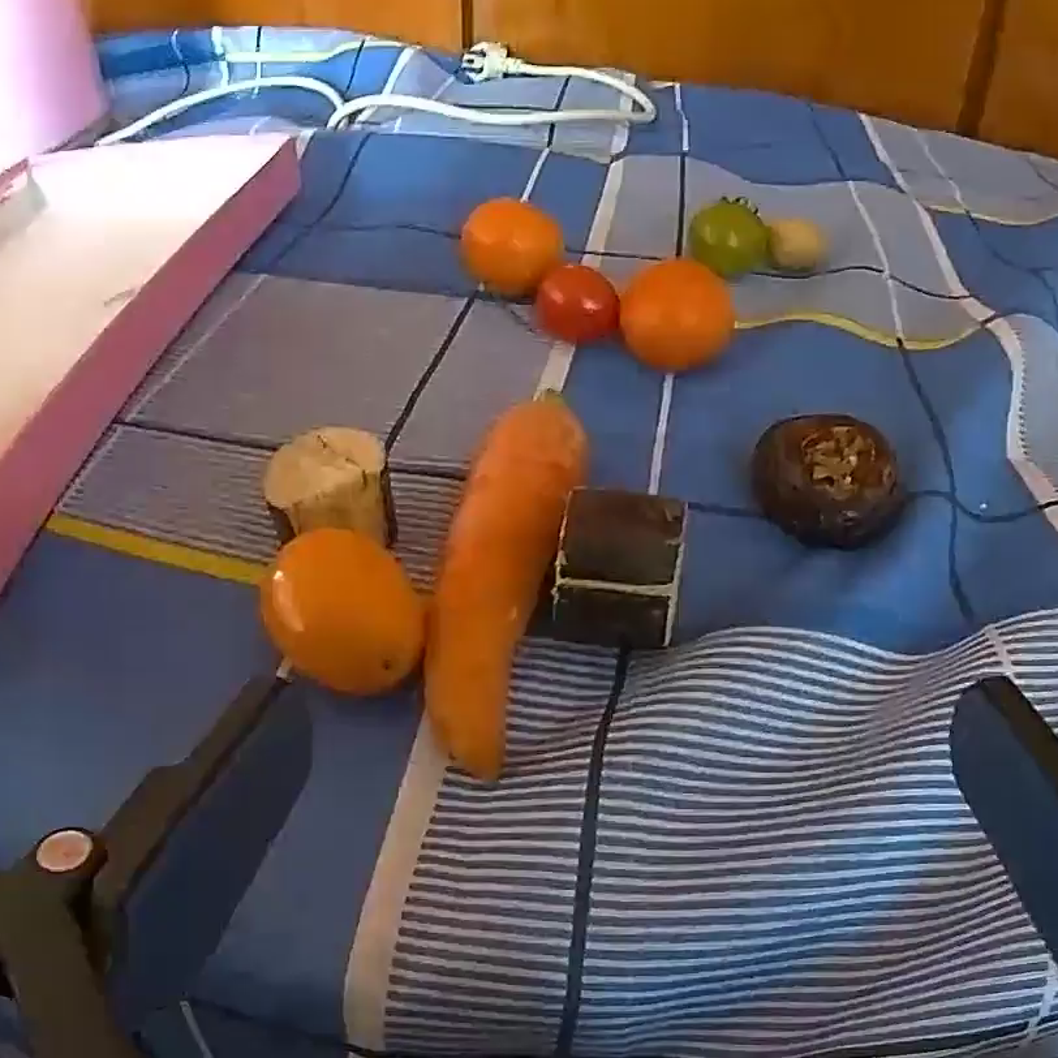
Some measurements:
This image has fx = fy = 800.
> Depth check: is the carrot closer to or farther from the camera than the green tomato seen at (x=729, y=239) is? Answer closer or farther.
closer
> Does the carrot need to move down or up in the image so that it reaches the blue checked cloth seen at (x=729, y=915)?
down
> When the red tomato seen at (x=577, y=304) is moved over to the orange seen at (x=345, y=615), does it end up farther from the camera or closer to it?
closer
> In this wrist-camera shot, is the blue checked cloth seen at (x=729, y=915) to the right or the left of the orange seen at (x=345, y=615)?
right
